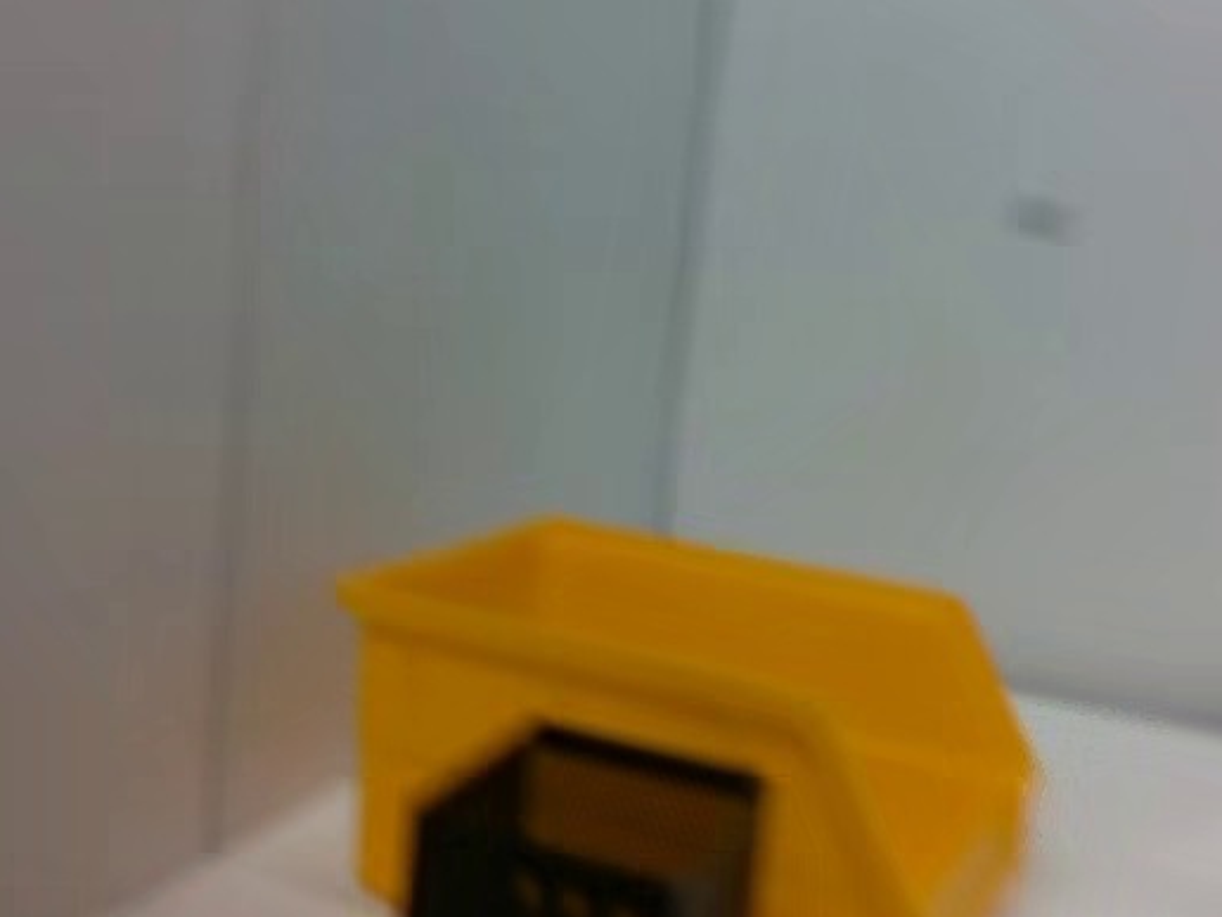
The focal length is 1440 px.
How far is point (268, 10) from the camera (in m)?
0.558
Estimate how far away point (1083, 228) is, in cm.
83.8
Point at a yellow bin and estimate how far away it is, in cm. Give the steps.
Location: (683, 614)
Edge pixels: (360, 703), (1026, 748)
Size in pixels = sqrt((1026 - 360)^2 + (748 - 703)^2) = 668 px
Physical size: about 28.1 cm
Distance = focal length * physical size / size in pixels = 1440 * 28.1 / 668 = 60.6 cm
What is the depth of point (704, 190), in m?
0.934
